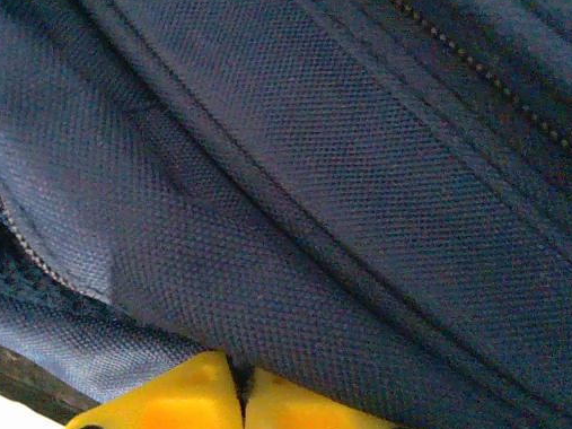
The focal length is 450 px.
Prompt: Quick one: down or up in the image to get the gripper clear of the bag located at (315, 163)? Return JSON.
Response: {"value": "down"}

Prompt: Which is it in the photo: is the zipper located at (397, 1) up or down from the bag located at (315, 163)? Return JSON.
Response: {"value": "up"}

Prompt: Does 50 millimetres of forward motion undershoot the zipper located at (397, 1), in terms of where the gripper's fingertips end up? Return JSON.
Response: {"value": false}

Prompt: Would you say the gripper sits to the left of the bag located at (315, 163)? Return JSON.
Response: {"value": true}

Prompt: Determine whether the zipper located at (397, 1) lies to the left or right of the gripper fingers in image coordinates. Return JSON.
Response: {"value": "right"}

